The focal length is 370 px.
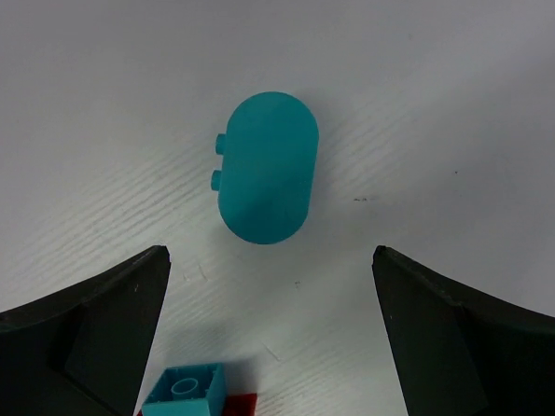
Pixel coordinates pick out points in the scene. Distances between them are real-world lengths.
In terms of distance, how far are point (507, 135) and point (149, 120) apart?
0.177m

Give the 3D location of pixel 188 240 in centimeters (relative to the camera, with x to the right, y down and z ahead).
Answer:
(-4.6, 1.7, 19.1)

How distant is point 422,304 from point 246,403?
0.129 metres

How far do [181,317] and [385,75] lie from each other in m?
0.161

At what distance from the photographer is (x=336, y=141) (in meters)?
0.182

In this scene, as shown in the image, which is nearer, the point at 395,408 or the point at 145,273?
the point at 145,273

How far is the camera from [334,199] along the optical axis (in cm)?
18.5

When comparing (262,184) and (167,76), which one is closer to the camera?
(262,184)

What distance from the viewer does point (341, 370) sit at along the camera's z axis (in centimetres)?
19.3

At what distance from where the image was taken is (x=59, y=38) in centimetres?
18.4

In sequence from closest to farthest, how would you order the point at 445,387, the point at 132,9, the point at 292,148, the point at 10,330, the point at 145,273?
the point at 10,330 < the point at 445,387 < the point at 145,273 < the point at 292,148 < the point at 132,9

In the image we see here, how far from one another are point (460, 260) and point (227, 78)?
0.484 feet

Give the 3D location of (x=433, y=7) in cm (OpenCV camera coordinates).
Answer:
(7.4, -9.5, 17.4)

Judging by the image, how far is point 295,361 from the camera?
194 millimetres

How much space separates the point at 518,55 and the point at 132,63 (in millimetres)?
188

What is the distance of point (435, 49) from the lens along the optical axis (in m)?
0.175

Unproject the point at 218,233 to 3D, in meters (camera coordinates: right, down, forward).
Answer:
(-0.030, 0.013, 0.189)

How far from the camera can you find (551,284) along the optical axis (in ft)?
0.602

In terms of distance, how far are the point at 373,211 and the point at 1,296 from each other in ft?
0.680

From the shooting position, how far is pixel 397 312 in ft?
0.398

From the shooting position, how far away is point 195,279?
0.631 ft

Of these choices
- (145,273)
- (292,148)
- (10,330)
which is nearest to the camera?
(10,330)

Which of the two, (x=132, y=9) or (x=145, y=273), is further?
(x=132, y=9)
